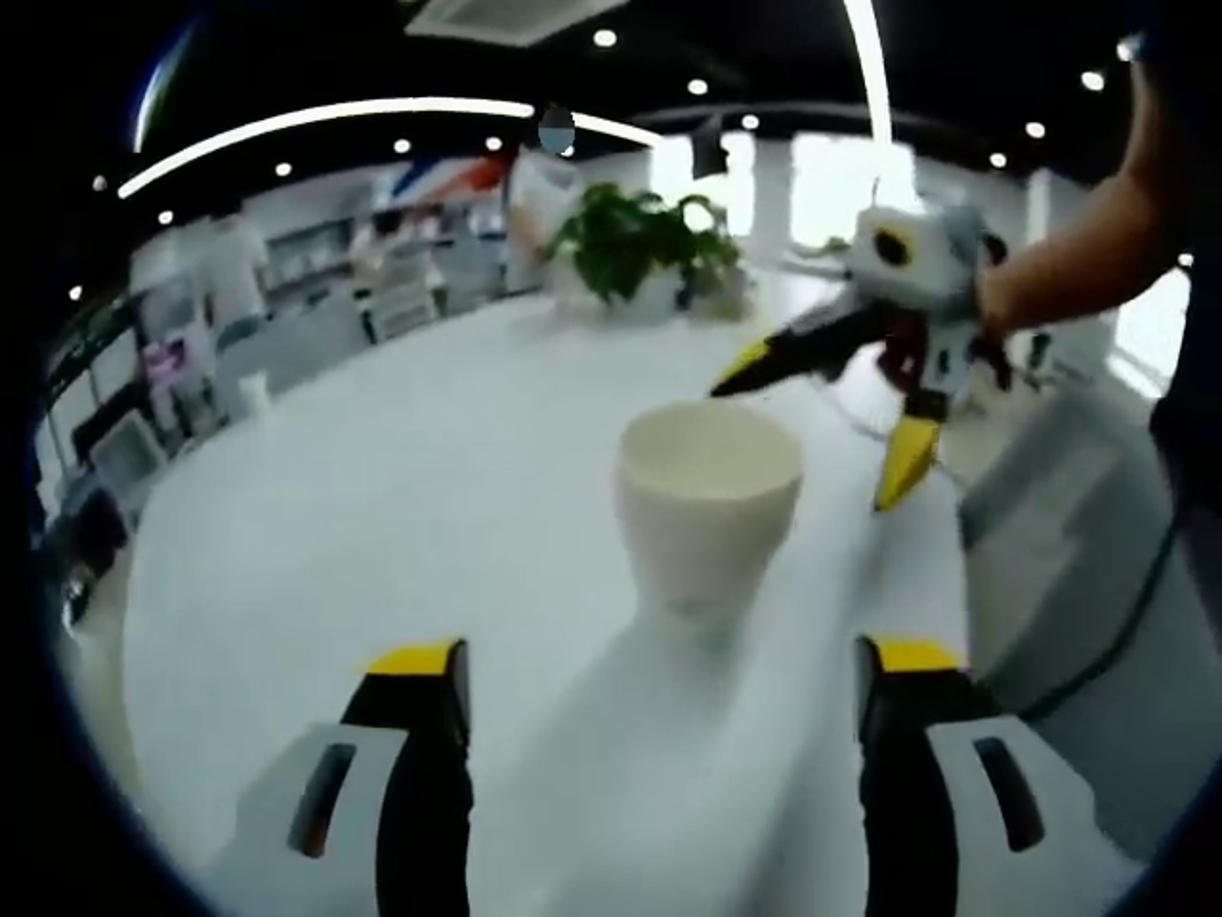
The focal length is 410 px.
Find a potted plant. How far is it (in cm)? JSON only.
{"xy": [631, 247], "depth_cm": 68.6}
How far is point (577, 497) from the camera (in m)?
0.314
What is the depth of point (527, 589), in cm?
23.6
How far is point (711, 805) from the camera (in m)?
0.128
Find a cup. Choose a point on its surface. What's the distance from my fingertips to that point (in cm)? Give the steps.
Where the fingertips would meet: pixel (643, 626), depth: about 12.4 cm
Cup: pixel (707, 469), depth: about 14.9 cm
Ahead = object depth - fingertip depth = 14.9 - 12.4 = 2.5 cm
Right of the fingertips: about 2.3 cm
Down from the fingertips: about -5.1 cm
Distance = sqrt(ahead^2 + right^2 + down^2) = sqrt(2.5^2 + 2.3^2 + (-5.1)^2) = 6.1 cm
